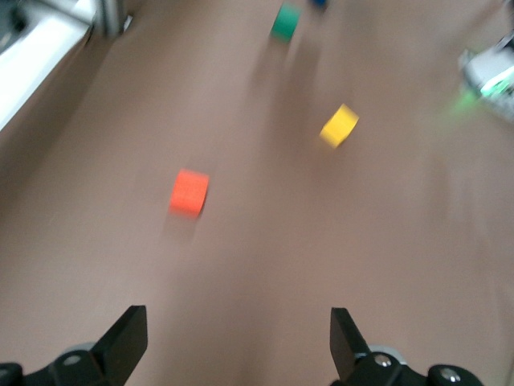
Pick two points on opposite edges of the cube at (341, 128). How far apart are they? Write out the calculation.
True size ≈ 5.0 cm
Opposite edges: (330, 119), (349, 135)
Apparent size = √((349 − 330)² + (135 − 119)²) = 25 px
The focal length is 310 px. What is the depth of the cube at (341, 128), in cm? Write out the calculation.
Depth = focal length × true size ÷ apparent size = 310 × 5.0 ÷ 25 = 62.0 cm
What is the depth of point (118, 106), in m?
0.567
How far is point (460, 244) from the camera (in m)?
0.716
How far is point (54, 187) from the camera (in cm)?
48.0
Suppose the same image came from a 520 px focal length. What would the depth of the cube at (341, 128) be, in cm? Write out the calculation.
Depth = focal length × true size ÷ apparent size = 520 × 5.0 ÷ 25 = 104.0 cm
